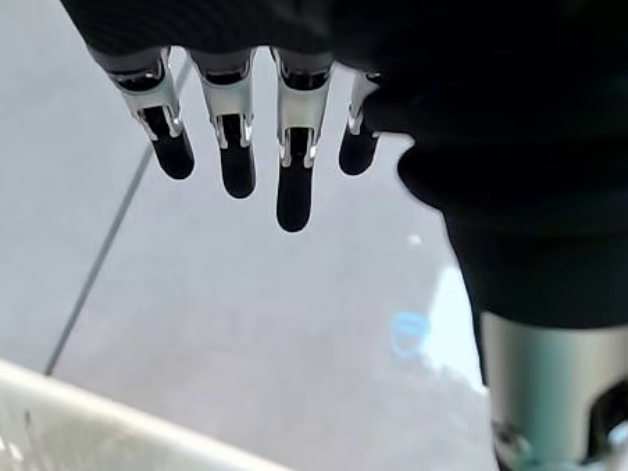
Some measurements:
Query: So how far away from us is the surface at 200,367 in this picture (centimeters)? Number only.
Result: 49
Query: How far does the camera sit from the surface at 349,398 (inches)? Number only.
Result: 20
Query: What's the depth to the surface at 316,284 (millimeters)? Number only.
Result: 523
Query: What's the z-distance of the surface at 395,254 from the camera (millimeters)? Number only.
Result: 546
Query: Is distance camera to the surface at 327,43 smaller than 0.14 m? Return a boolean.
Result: true
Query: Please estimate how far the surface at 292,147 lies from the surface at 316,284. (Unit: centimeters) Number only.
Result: 37
